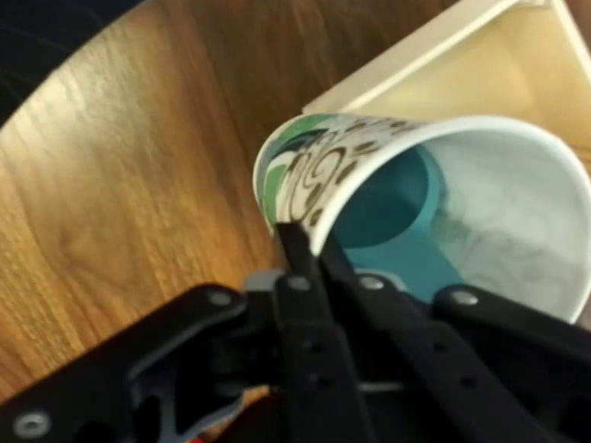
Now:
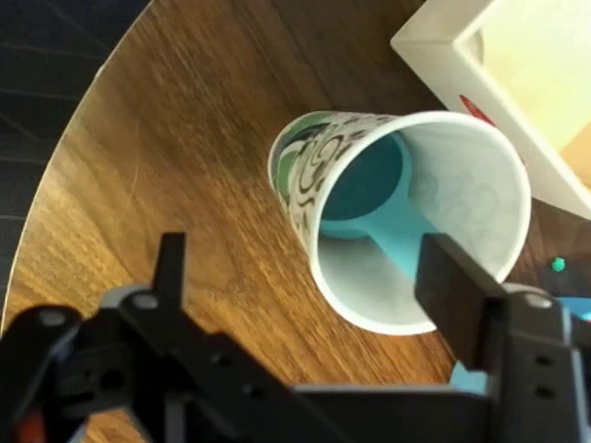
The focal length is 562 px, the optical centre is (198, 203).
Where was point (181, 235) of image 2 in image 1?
moved
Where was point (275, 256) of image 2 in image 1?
[172, 269]
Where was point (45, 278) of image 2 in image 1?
out of view
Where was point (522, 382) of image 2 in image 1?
on the gripper
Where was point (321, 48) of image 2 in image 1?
[243, 99]
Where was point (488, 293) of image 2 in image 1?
on the gripper
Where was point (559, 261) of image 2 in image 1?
hidden
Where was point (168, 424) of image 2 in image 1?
on the gripper
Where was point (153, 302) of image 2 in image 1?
on the gripper
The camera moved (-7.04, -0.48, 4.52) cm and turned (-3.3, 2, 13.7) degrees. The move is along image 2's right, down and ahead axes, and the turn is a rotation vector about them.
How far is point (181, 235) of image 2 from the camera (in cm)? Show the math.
Match in image 1: it moved, so can't triangulate
Estimated depth ≈ 15.4 cm
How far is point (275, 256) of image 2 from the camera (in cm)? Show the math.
Match in image 1: (172, 269)
Lens distortion: small
Without the rotation = (172, 269) rotated by (3.3, -2, -13.7) degrees = (165, 243)
Disparity in x = 165 - 275 = -110 px
Pixels from centre = 165 - 198 = -33 px
Depth = (focal length · move right - pixels from centre · move ahead) / disparity = (562 · (-7.04) - (-33) · 4.52) / (-110) = (-3956.48 - (-149.16)) / (-110) = -3807.32 / (-110) = 34.6 cm
